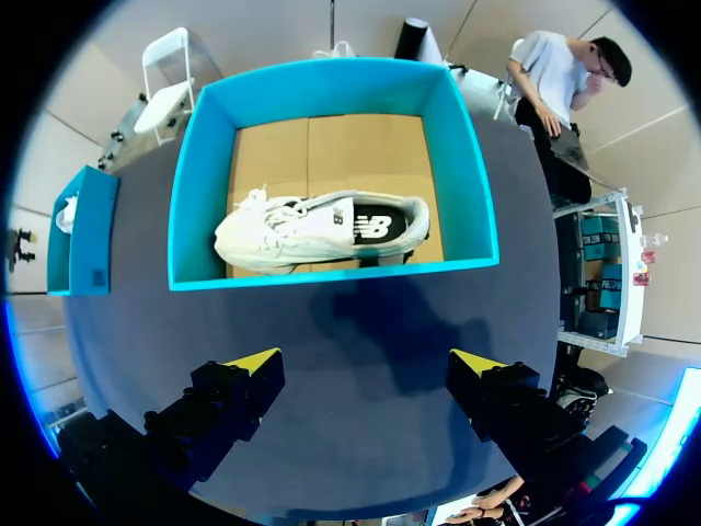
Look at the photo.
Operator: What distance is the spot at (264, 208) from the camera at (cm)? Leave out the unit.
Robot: 24.7
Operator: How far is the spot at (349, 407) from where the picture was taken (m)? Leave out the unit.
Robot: 0.341
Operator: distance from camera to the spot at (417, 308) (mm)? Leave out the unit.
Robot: 357
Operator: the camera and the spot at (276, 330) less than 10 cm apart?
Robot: No
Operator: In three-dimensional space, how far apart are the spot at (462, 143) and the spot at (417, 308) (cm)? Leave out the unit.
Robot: 25.4
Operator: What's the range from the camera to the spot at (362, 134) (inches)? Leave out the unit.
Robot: 13.9
